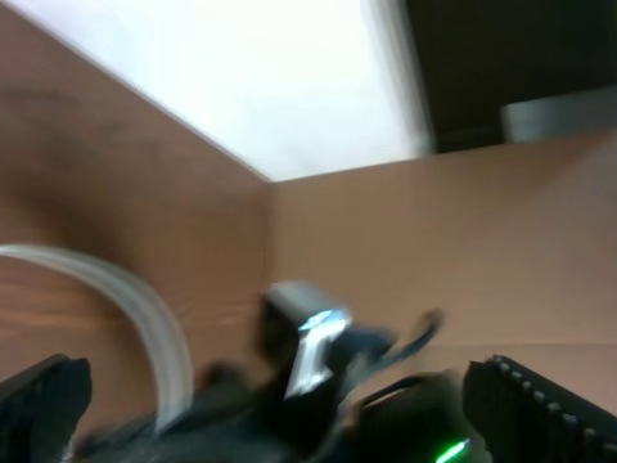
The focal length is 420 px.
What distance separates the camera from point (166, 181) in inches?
26.01

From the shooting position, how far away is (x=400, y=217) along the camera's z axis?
95.5 centimetres

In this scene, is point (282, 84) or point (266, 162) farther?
point (266, 162)

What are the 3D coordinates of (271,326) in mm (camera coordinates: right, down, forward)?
(-19, 49, 215)

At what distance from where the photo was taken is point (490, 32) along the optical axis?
601mm

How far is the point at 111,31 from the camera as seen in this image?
49.2 cm

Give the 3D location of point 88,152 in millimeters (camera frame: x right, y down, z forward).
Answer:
(-282, -101, 514)

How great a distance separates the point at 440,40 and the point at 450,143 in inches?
14.40

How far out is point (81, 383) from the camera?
0.303ft

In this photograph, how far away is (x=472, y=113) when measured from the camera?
2.749 feet

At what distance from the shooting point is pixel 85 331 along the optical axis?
18.98 inches

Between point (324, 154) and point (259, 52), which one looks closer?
point (259, 52)

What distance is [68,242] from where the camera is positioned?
1.552 ft

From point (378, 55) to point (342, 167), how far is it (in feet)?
1.374

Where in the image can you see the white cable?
[124,296]

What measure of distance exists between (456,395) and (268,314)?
4.55 inches

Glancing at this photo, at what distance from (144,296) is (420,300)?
0.581 m

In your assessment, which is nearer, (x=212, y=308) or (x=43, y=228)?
(x=43, y=228)
